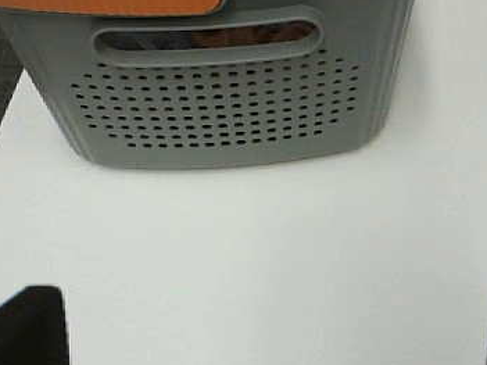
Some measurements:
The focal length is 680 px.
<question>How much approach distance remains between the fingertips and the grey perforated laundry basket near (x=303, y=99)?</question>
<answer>approx. 30.0 cm</answer>
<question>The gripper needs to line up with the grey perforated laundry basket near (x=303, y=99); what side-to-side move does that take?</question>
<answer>right: 2.0 cm</answer>
